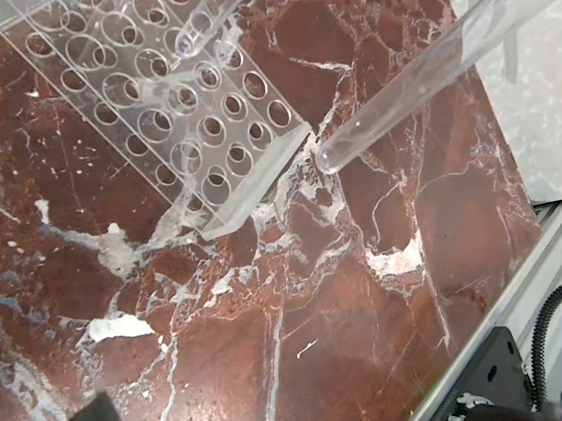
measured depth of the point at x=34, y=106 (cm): 20.2
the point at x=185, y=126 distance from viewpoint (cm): 23.7
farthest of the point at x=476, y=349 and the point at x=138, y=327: point at x=476, y=349
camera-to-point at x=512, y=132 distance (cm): 49.9
